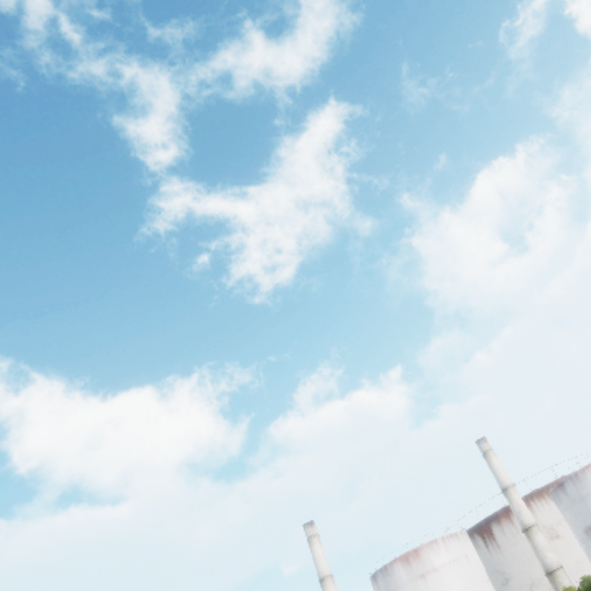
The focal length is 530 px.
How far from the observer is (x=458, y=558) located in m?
58.3

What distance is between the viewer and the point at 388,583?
195ft

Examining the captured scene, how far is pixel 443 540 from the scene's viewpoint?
59.4m

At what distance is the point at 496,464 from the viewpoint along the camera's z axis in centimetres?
6209

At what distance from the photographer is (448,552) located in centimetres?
5862

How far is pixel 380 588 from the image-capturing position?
60.6m

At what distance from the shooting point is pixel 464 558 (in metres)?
58.7
